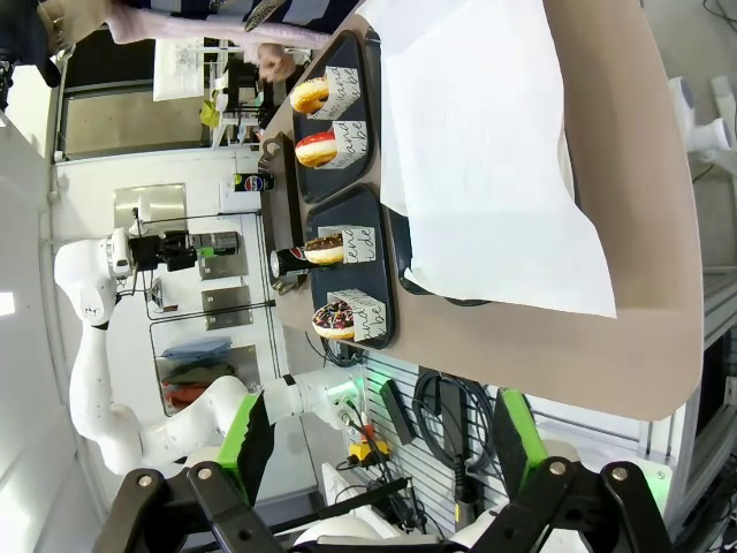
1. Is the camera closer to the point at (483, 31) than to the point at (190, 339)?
yes
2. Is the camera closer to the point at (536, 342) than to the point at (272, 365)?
yes
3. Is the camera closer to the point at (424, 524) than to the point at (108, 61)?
yes
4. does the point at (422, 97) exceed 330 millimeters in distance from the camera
yes
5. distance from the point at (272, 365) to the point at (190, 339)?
655 millimeters
